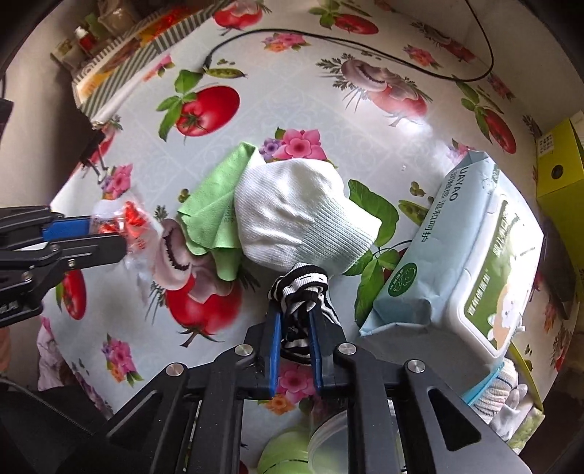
How far does the point at (x=385, y=162) lie from the point of view of this shot in cm? Digits only. -> 16.1
Checking: how far is the point at (x=312, y=315) from my camera right now in cm? Digits only. -> 10.5
I want to know how far the point at (x=442, y=172) is from the camera. [cm] Digits only. -> 15.8
